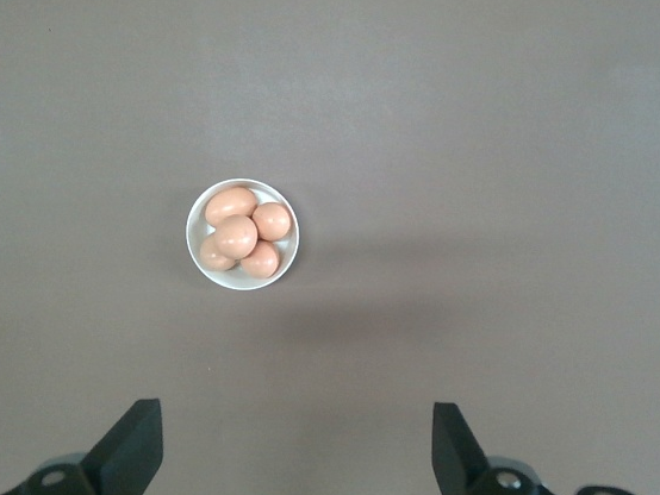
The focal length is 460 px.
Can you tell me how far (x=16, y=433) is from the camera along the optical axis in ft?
1.89

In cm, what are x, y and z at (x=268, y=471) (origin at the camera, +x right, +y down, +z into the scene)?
(-7.8, 28.6, 58.5)

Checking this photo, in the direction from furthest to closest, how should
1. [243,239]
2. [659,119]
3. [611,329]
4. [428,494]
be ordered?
[428,494], [611,329], [659,119], [243,239]

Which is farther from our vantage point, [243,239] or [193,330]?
[193,330]

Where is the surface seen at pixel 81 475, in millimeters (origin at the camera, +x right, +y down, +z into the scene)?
(-60, 55, 111)

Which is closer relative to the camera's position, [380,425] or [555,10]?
[555,10]

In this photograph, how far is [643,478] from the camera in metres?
0.58

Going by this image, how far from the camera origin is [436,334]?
553 mm

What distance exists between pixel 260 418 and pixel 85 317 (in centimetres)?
24.4

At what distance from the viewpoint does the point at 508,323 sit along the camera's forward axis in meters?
0.55

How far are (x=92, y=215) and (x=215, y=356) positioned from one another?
217 millimetres

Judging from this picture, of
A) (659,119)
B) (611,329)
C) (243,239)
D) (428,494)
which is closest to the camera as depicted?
(243,239)

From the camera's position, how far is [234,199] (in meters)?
0.49

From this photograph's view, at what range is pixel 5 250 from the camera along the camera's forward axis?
1.753 ft

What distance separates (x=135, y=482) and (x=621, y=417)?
2.054 feet

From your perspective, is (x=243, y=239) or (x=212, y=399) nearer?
(x=243, y=239)

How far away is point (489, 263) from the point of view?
1.763 ft

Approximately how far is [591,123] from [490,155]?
0.12 metres

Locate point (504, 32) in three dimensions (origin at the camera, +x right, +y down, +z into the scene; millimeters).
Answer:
(189, -232, 492)

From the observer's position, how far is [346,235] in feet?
1.74

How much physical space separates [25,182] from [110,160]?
0.10 meters

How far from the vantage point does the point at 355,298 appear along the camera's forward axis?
1.787 feet

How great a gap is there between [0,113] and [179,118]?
19.8cm
